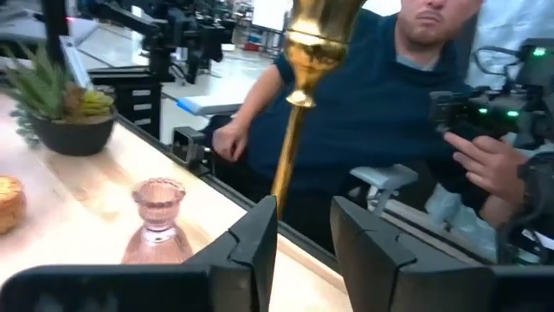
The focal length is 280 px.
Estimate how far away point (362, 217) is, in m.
0.08
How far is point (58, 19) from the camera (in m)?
0.57
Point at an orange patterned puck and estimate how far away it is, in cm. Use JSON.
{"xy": [12, 195], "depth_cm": 24.8}
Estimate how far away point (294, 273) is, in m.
0.26
